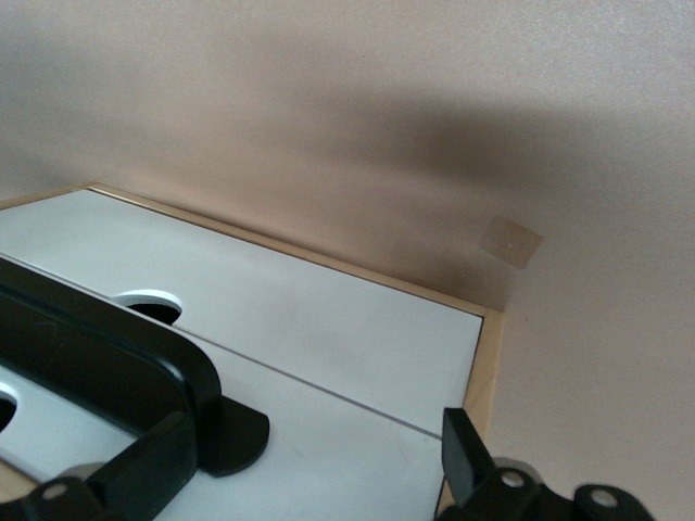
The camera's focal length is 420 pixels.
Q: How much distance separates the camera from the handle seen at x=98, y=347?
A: 0.159 m
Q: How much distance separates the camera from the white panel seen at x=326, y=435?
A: 0.167 m
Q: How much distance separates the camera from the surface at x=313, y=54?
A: 0.240 m
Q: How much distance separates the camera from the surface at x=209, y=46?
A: 0.263 m
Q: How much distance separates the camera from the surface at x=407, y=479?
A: 0.156 m
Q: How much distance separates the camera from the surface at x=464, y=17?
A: 0.205 m
